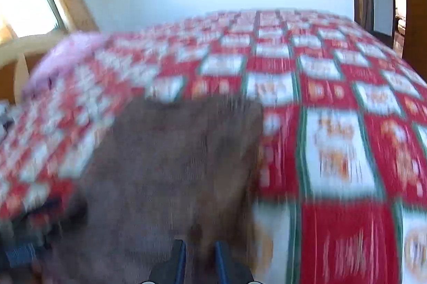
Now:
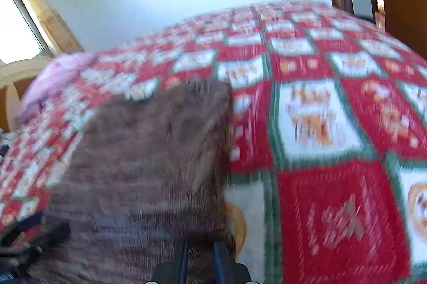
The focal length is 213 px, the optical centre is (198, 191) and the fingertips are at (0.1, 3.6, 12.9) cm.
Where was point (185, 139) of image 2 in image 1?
[219, 156]
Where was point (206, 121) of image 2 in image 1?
[240, 141]
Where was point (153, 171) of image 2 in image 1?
[183, 181]
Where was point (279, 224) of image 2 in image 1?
[300, 251]
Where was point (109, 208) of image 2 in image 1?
[134, 211]
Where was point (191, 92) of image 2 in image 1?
[225, 106]
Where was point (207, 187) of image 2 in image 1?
[237, 205]
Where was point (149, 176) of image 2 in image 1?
[178, 186]
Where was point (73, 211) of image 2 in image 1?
[96, 208]
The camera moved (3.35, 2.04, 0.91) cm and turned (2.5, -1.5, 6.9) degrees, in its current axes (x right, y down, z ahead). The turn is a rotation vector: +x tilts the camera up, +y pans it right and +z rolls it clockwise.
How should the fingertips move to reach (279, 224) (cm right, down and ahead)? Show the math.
In image 1: (300, 251)
Lens distortion: too large to triangulate
Depth ≈ 13.0 cm
Right of the camera ≈ 5.3 cm
Down from the camera ≈ 2.2 cm
Offset = (right, down, depth) − fingertips = (5.3, 2.2, 13.0) − (0.1, 3.6, 12.9) = (5.2, -1.4, 0.1) cm
Is that point where the fingertips would close? no
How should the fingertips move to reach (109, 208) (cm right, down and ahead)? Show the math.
In image 1: (134, 211)
Lens distortion: too large to triangulate
Depth ≈ 16.0 cm
Right of the camera ≈ -7.1 cm
Down from the camera ≈ 1.4 cm
Offset = (right, down, depth) − fingertips = (-7.1, 1.4, 16.0) − (0.1, 3.6, 12.9) = (-7.2, -2.2, 3.1) cm
Is that point where the fingertips would close? no
